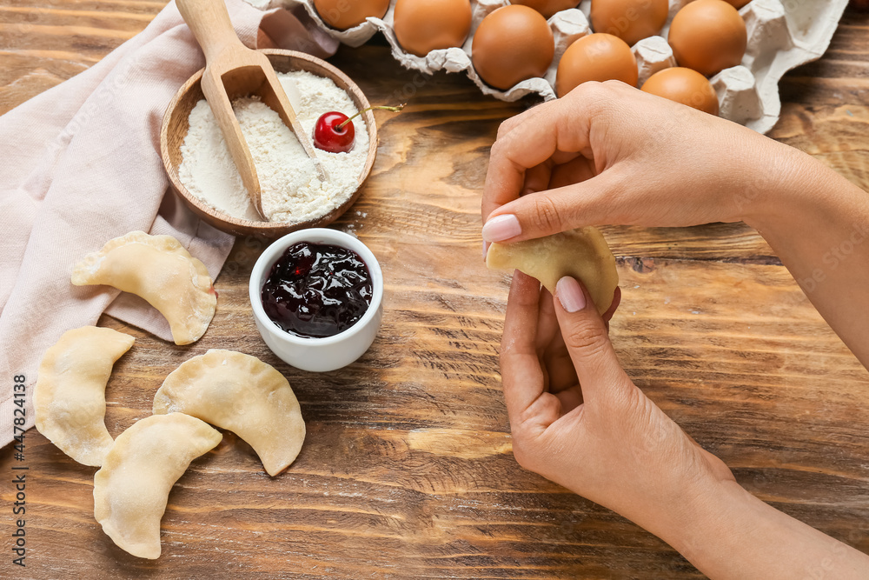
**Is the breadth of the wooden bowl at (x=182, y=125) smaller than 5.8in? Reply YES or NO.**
YES

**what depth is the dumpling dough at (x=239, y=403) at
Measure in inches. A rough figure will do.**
approx. 16in

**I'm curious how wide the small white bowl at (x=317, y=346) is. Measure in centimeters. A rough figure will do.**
approx. 7cm

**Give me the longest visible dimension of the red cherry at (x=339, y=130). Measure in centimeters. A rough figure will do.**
approx. 5cm

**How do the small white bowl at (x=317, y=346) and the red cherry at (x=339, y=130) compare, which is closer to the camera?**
the small white bowl

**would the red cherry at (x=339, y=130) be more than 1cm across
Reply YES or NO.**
YES

